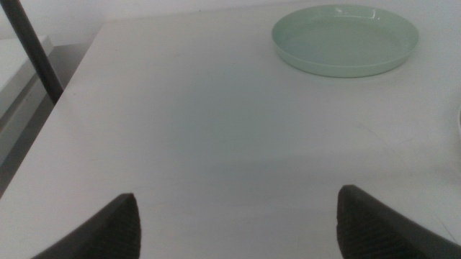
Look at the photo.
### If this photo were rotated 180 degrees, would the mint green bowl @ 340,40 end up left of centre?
yes

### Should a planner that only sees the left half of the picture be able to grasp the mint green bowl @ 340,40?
no

